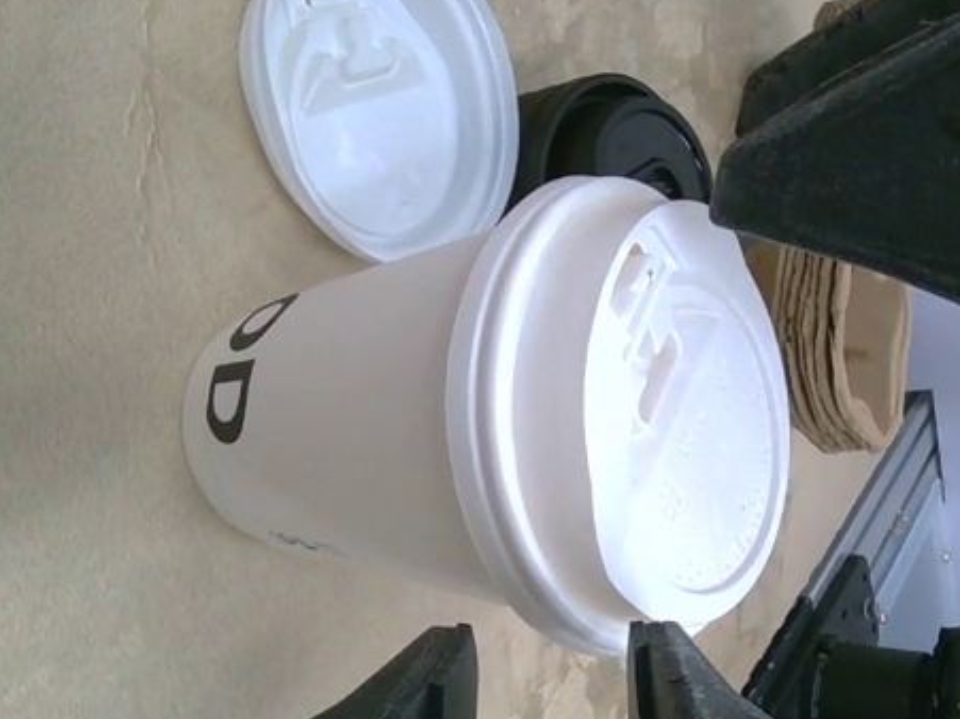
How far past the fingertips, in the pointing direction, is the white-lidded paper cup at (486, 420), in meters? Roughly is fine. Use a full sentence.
Moving straight along its axis, the tool tip reaches the level of the white-lidded paper cup at (486, 420) after 0.02 m.
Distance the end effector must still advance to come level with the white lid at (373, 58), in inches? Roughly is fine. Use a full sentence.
The remaining forward travel before the fingers are even with the white lid at (373, 58) is 7 in.
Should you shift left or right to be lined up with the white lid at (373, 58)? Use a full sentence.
Horizontally, the white lid at (373, 58) is offset from the gripper to the left.
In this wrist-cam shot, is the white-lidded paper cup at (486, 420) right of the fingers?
No.
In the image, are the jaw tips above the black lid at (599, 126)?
No.
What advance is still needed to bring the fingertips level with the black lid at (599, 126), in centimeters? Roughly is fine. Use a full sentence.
Only counting the approach direction, the black lid at (599, 126) is forward of the fingertip plane by 19 cm.
